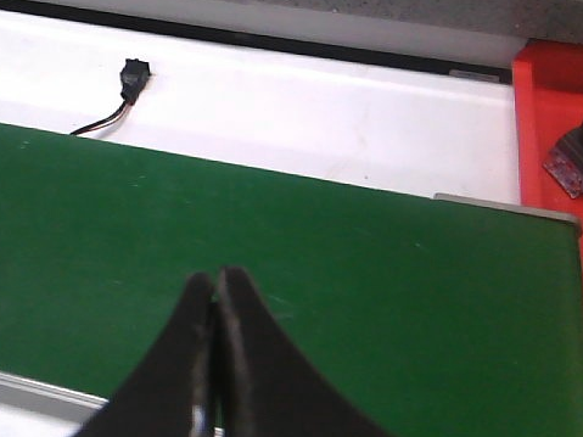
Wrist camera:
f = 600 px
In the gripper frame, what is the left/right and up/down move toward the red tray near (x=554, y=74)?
Right: 10.0 in / down: 1.3 in.

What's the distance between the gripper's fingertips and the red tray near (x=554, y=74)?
Approx. 17.2 in.

